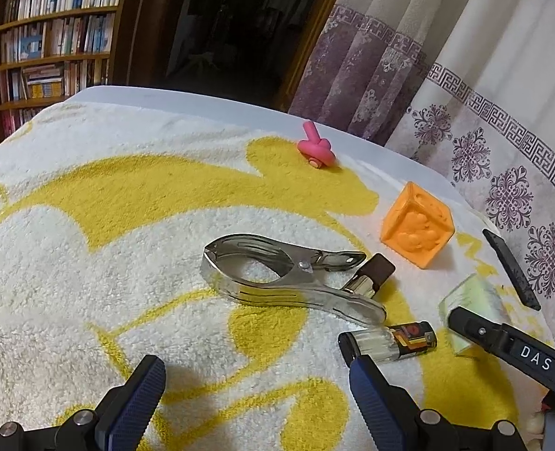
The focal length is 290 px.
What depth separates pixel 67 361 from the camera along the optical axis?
9.3 cm

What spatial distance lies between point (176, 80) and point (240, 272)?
112.07 inches

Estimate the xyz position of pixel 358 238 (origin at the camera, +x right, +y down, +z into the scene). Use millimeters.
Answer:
(72, 10, 250)

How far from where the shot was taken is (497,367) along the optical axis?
185mm

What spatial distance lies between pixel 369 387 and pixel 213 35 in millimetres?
3999

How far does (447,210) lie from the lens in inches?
10.02

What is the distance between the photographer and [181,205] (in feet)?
0.668

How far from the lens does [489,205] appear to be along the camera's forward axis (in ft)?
1.577

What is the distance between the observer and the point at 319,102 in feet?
2.292

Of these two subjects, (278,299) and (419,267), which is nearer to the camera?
(278,299)

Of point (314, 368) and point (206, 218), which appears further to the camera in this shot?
point (206, 218)

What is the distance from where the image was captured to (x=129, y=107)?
325 millimetres

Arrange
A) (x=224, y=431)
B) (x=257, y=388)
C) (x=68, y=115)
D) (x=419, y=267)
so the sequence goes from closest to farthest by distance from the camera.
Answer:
(x=224, y=431), (x=257, y=388), (x=419, y=267), (x=68, y=115)

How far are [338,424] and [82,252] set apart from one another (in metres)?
0.172

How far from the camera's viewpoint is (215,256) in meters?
0.158

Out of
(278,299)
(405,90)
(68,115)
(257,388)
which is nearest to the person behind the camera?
(257,388)

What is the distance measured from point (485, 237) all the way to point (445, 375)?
367mm

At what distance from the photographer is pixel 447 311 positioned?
201mm

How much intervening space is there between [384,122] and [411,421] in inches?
27.39

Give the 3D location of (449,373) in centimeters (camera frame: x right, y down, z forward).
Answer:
(13.0, 10.0, 16.4)

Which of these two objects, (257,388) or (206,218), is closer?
(257,388)

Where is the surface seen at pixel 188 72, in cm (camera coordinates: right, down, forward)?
(-92.7, -173.6, 276.6)

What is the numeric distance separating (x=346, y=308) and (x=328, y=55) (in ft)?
2.296
